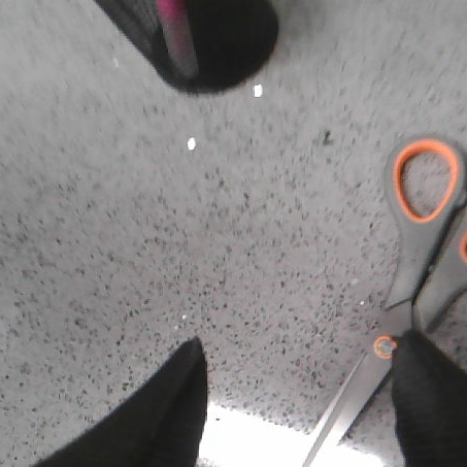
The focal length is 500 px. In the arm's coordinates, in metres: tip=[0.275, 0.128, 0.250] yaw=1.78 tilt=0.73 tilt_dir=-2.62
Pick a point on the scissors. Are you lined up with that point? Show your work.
Scissors: pixel (438, 267)
Where the gripper would land, going straight down: (378, 389)
Gap right in the image ≈ 0.033 m
Gap up in the image ≈ 0.053 m
Image right, in the arm's axes = (cos(yaw), sin(yaw)) = (cos(1.78), sin(1.78)) = (-0.208, 0.978)
Image up, in the arm's axes = (-sin(yaw), cos(yaw)) = (-0.978, -0.208)
Move = gap right * image right + gap up * image up = 0.033 * (-0.208, 0.978) + 0.053 * (-0.978, -0.208) = (-0.059, 0.021) m
New position = tip + move = (0.275, 0.128) + (-0.059, 0.021) = (0.216, 0.149) m
Distance to move = sqrt((-0.059)^2 + 0.021^2) = 0.063 m
Lined up (within 0.02 m)? 0.063 >= 0.02, so no
